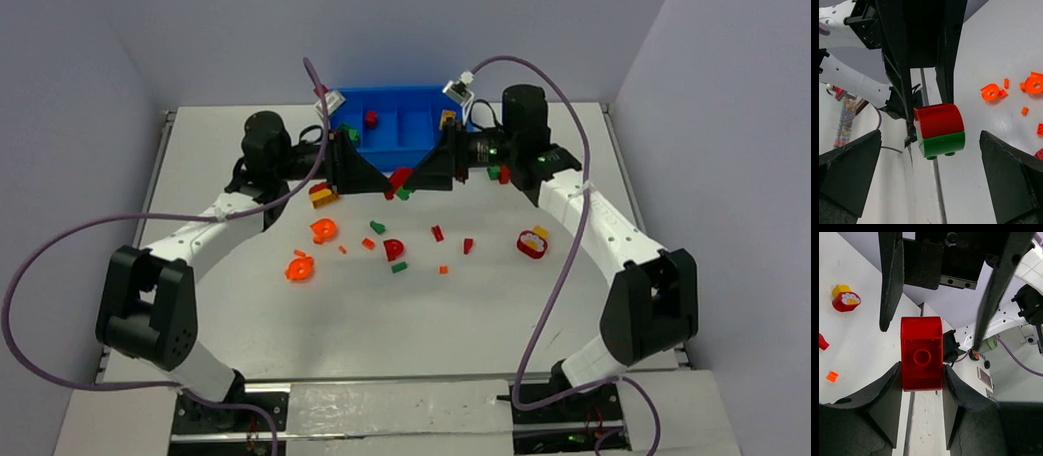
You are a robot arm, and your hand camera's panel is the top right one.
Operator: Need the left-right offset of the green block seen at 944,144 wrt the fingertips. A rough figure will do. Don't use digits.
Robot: One centimetre to the right.
